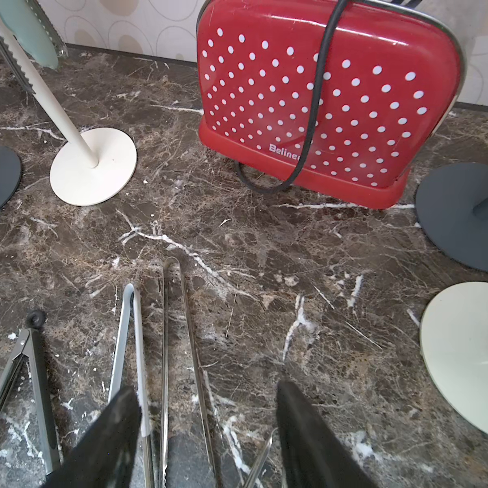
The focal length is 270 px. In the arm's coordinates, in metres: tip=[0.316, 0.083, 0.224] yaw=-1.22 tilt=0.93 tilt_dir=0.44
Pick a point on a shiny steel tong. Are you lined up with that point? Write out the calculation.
Shiny steel tong: pixel (171, 260)
Where the gripper would land if lowered vertically: (230, 392)
Error right in the picture ~ -0.071 m
Error up in the picture ~ 0.141 m
Picture right, in the arm's axes = (cos(yaw), sin(yaw)) = (cos(-1.22), sin(-1.22)) = (0.344, -0.939)
Picture up, in the arm's axes = (-sin(yaw), cos(yaw)) = (0.939, 0.344)
Move = error right * picture right + error up * picture up = -0.071 * (0.344, -0.939) + 0.141 * (0.939, 0.344) = (0.108, 0.115) m
Goal = tip + move = (0.316, 0.083) + (0.108, 0.115) = (0.424, 0.198) m
Length of the move = sqrt(0.108**2 + 0.115**2) = 0.158 m
Lined up (within 0.02 m)? 0.158 >= 0.02, so no
